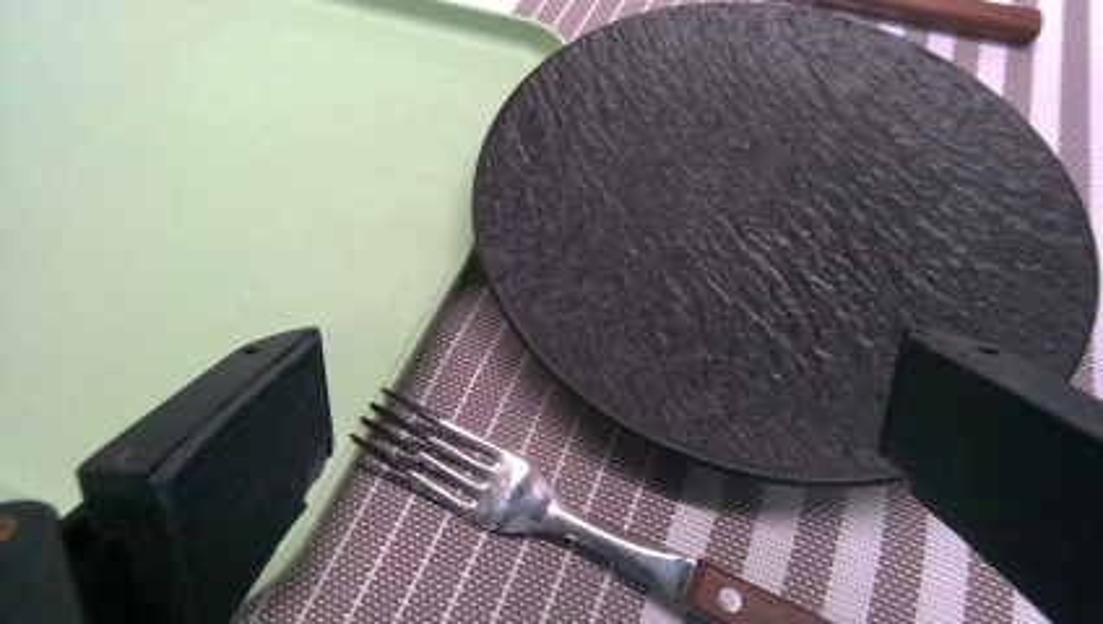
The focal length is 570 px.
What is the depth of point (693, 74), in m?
0.237
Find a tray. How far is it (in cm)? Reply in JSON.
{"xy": [243, 136], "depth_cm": 25.1}
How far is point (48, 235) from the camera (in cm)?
22.8
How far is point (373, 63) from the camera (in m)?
0.272
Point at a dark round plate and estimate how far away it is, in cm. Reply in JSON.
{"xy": [768, 193], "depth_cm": 21.1}
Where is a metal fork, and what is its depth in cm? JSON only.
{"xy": [485, 484], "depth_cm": 17.6}
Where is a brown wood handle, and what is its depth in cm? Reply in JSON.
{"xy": [721, 599], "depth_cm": 15.0}
